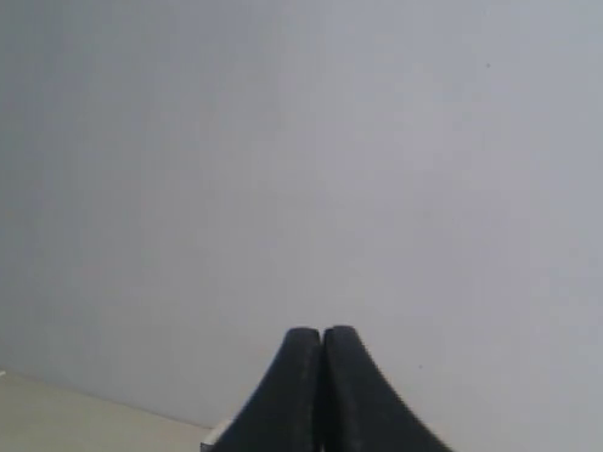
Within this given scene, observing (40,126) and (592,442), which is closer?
(592,442)

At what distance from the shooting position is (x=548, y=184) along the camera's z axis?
64.9 cm

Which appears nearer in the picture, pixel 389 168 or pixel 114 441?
pixel 389 168

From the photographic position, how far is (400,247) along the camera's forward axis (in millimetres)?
737

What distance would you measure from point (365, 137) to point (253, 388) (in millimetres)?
400

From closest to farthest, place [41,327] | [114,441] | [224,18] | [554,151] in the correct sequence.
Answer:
[554,151]
[224,18]
[114,441]
[41,327]

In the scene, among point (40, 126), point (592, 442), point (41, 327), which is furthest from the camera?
point (41, 327)

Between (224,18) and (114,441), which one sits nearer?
(224,18)

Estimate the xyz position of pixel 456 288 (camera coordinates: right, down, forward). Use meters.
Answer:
(0.186, 0.075, 0.718)

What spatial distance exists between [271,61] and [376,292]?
32.3 centimetres

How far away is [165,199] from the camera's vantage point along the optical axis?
0.876 metres

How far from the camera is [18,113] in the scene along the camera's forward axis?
37.70 inches

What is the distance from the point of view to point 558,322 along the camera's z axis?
0.677 m

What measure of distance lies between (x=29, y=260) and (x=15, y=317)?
0.387 ft

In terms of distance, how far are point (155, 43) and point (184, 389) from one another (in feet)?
1.684

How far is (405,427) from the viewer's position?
82 millimetres

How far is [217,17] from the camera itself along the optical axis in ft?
2.550

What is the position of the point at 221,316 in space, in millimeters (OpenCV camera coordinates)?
(-115, 131, 875)

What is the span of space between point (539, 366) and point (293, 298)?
31.6 centimetres

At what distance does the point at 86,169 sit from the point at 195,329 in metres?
0.296

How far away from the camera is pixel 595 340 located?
0.664 metres

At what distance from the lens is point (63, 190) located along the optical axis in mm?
954

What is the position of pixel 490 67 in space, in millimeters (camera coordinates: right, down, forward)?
(207, -174, 649)
